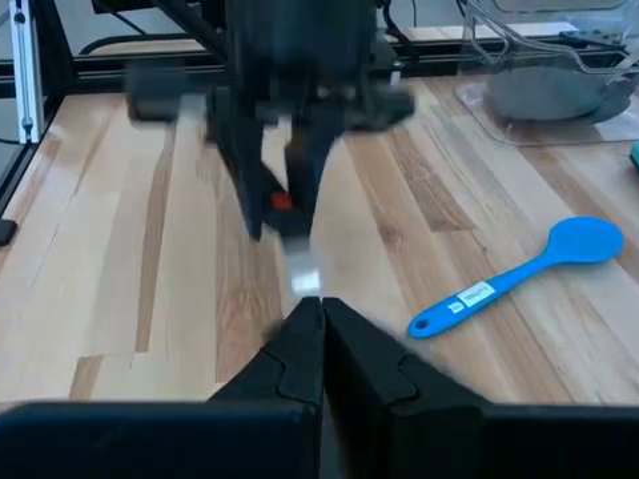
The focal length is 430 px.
Question: Tell me how far into the scene the spot at <147, 335> sits, measured from the camera. Roughly is fine.
Answer: 276 millimeters or so.

Question: Check whether the distance from the camera to the spot at <278, 278> exceeds 150 millimeters. Answer yes or no.
Answer: yes

Question: Identify whichever of the spot at <515, 178> and the spot at <312, 377> lies farther from the camera.
Answer: The spot at <515, 178> is more distant.

Question: The spot at <344, 180> vs the spot at <425, 351>: is the first one nearer the camera? Answer yes or no.
Answer: no

Question: Tell me the distance from the viewpoint to the spot at <418, 308>. Roughly is fine.
Answer: 309 millimeters from the camera.

Question: how far is it the spot at <344, 180> to the spot at <278, 278>
Roughly is fine.
Answer: 136 millimeters

Question: I'm wondering how far the spot at <425, 351> is from the spot at <418, 308>. Roughly is fine.
Answer: Somewhere around 35 millimeters.

